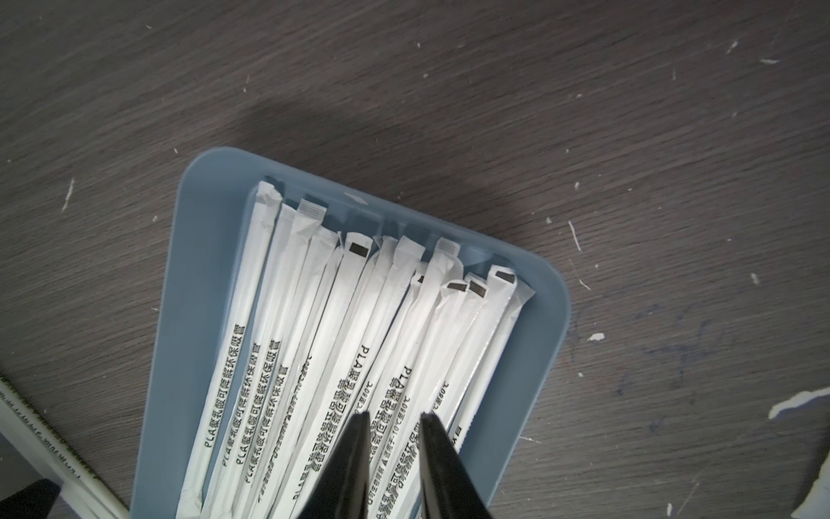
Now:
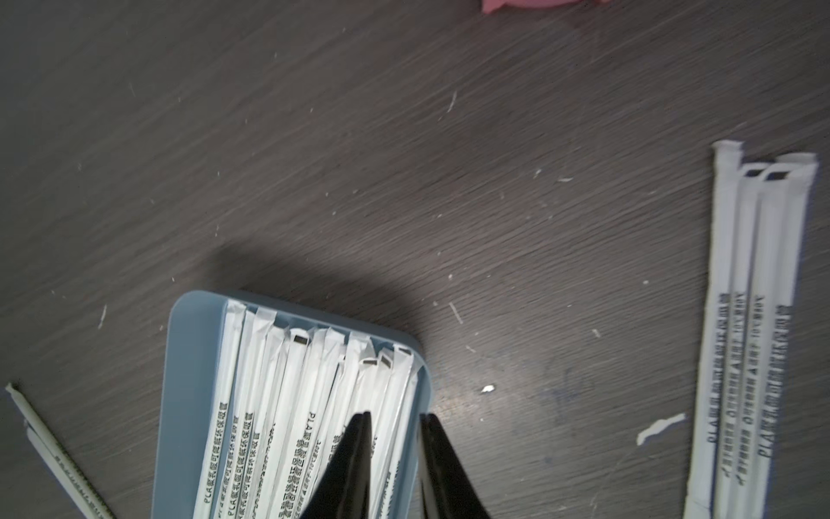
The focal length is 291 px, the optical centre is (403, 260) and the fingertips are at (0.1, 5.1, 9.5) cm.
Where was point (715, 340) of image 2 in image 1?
out of view
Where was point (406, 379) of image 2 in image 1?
[501, 313]
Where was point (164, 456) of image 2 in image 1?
[157, 385]
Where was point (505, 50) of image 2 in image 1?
out of view
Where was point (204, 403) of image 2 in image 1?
[214, 322]
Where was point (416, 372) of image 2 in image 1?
[520, 304]
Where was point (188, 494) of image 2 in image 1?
[186, 436]
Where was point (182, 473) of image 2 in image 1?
[181, 409]
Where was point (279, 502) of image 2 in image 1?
[306, 453]
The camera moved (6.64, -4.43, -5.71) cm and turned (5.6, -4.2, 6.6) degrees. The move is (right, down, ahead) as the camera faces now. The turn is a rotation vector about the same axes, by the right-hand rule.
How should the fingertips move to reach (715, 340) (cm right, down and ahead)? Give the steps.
Match in image 1: out of view, so can't triangulate
Depth: about 18.0 cm
Right of the camera: about 19.4 cm
Down from the camera: about 4.6 cm
Offset = (right, down, depth) - fingertips = (19.4, 4.6, 18.0) - (0.1, 5.1, 9.5) = (19.3, -0.5, 8.5) cm
Is that point where the fingertips would close? no
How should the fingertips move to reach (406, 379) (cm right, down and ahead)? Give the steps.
Match in image 1: (501, 313)
Lens distortion: small
Without the rotation = (501, 313) rotated by (-5.6, 4.2, -6.6) degrees = (535, 331)
Disparity in x = 535 - 406 = 129 px
Pixels from centre = 535 - 403 = 132 px
Depth = (focal length * move right - pixels from centre * move ahead) / disparity = (291 * 6.64 - 132 * (-5.71)) / 129 = (1932.24 - (-753.72)) / 129 = 2685.96 / 129 = 20.8 cm
Right of the camera: about 0.2 cm
Down from the camera: about 7.9 cm
Offset = (right, down, depth) - fingertips = (0.2, 7.9, 20.8) - (0.1, 5.1, 9.5) = (0.1, 2.8, 11.3) cm
Is that point where the fingertips would close? no
